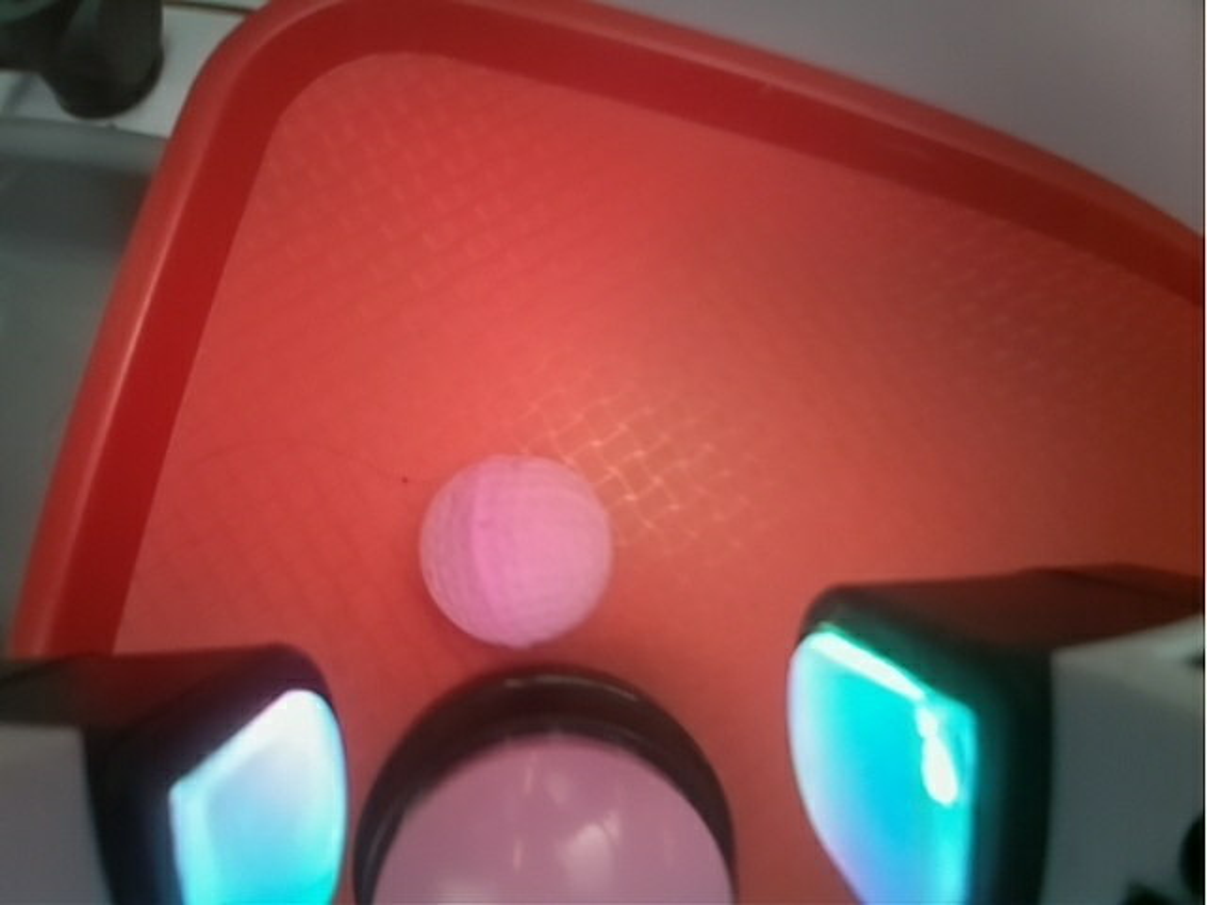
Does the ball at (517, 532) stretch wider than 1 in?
yes
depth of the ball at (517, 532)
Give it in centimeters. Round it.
12
